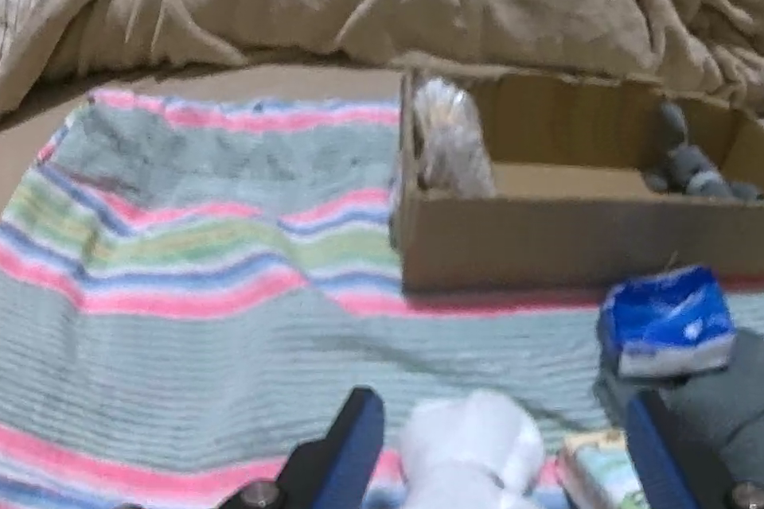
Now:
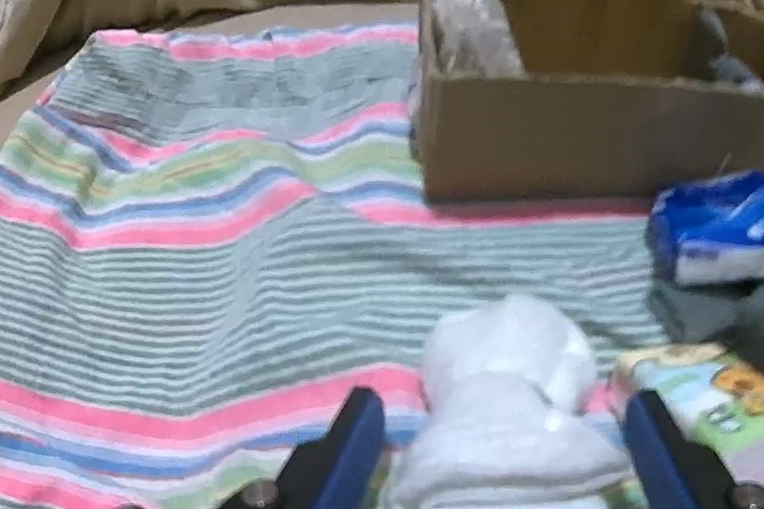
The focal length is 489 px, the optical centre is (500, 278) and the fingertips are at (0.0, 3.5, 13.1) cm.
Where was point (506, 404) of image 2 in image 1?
[469, 489]
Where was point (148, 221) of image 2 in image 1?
[150, 290]
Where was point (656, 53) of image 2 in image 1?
[620, 141]
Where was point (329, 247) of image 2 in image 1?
[318, 338]
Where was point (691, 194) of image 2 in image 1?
[638, 291]
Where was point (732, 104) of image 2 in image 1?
[680, 212]
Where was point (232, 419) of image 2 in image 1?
[237, 481]
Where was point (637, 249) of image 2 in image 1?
[588, 339]
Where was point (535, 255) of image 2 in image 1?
[498, 347]
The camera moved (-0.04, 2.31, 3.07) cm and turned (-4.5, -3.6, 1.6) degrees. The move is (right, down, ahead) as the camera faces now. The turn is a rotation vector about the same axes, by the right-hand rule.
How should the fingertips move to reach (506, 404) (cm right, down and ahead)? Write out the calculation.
In image 1: (469, 489)
Lens distortion: too large to triangulate
Depth ≈ 11.2 cm
Right of the camera = (x − centre x) × depth / focal length = (506 − 500) × 11.2 / 489 = 0.1 cm
Down from the camera = (y − centre y) × depth / focal length = (404 − 278) × 11.2 / 489 = 2.9 cm
Offset = (right, down, depth) − fingertips = (0.1, 2.9, 11.2) − (0.0, 3.5, 13.1) = (0.1, -0.6, -1.9) cm
Would the fingertips close on that exact spot? yes
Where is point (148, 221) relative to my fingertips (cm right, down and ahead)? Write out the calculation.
In image 1: (150, 290)
Lens distortion: large, but it has little effect on this depth
With the camera's turn undone = (150, 290) rotated by (4.5, 3.6, -1.6) degrees = (194, 261)
Disparity in x = 194 − 148 = 46 px
Pixels from centre = 194 − 500 = -306 px
Depth = (focal length × move right − pixels from centre × move ahead) / disparity = (489 × (-0.04) − (-306) × 3.07) / 46 = (-19.56 − (-939.42)) / 46 = 919.86 / 46 = 20.0 cm
Right of the camera ≈ -17.9 cm
Down from the camera ≈ -2.9 cm
Offset = (right, down, depth) − fingertips = (-17.9, -2.9, 20.0) − (0.0, 3.5, 13.1) = (-17.9, -6.4, 6.9) cm
Would the fingertips close on that exact spot? no
